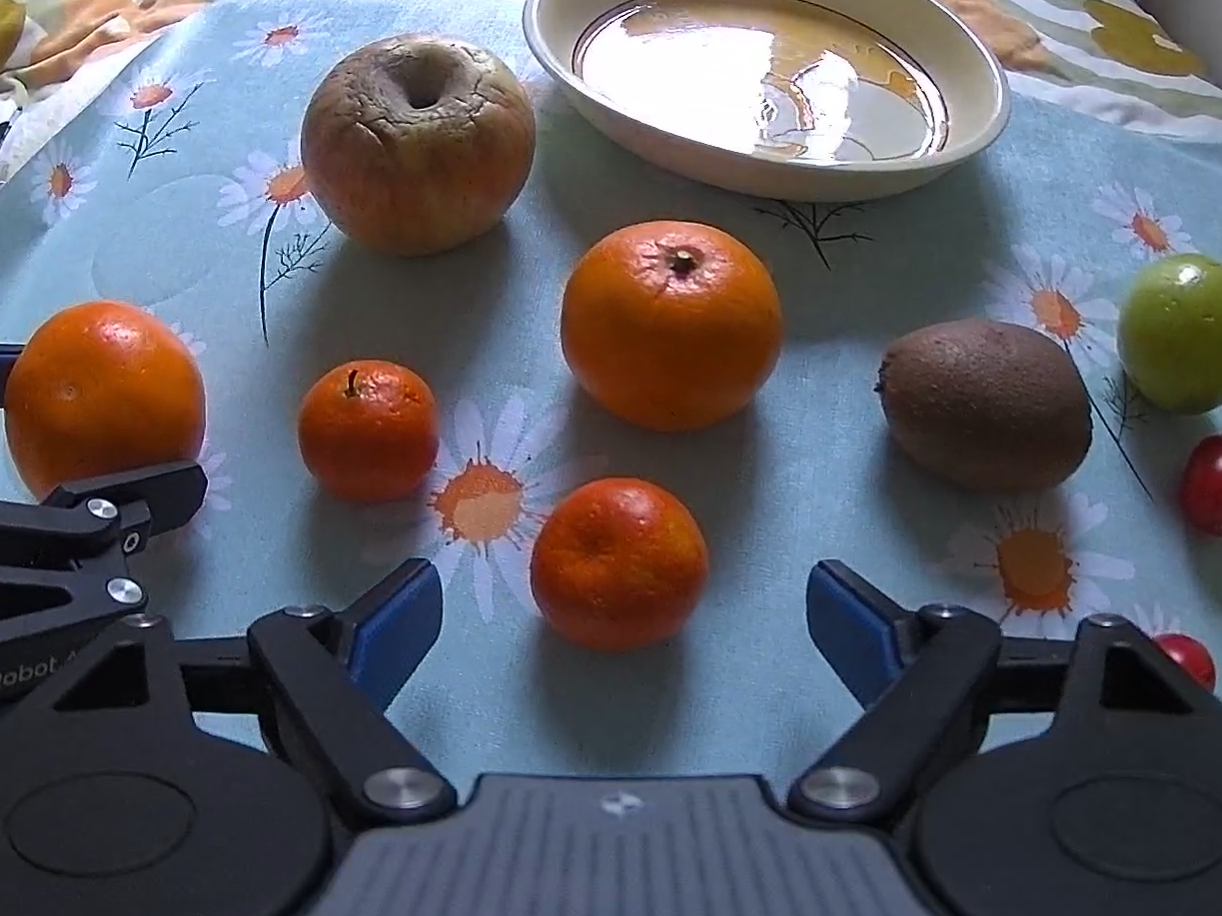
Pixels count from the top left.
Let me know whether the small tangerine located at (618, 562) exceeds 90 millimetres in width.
no
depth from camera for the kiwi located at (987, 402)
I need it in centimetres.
17.7 centimetres
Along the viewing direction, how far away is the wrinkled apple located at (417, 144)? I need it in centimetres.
18.9 centimetres
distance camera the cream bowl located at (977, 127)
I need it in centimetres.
25.1 centimetres
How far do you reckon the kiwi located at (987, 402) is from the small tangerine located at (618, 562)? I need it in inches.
4.1 inches
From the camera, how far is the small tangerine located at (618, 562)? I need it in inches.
6.0 inches
